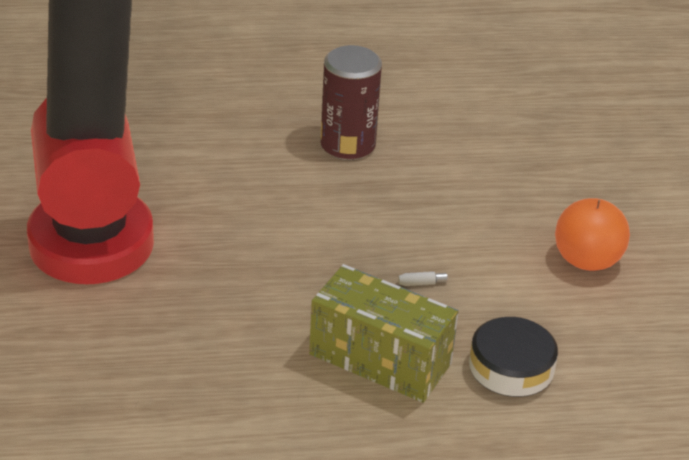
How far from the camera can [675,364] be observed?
1.435 m

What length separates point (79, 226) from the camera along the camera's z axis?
1.444 m

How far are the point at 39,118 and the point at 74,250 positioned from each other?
14.0cm

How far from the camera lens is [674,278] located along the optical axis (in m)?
1.538

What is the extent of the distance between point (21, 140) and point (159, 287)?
1.015 ft

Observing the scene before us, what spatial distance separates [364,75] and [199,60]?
309 mm

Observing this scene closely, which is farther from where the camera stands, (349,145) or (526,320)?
(349,145)

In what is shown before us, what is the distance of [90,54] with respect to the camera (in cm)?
133.9

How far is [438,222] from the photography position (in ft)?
5.224

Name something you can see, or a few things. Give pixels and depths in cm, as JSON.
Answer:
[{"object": "box", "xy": [382, 332], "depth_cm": 135.0}, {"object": "plug", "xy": [422, 278], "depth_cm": 150.1}]

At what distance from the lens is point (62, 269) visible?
4.828ft

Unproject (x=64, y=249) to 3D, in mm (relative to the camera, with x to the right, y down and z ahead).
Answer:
(-290, 20, 1473)

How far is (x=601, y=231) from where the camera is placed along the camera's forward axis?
1493 mm

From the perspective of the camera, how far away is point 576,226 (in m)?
1.500

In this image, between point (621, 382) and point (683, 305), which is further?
point (683, 305)

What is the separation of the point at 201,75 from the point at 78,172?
425mm

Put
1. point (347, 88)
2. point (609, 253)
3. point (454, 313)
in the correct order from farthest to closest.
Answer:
point (347, 88)
point (609, 253)
point (454, 313)

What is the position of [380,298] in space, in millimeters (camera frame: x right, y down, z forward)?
(35, 66, 1380)
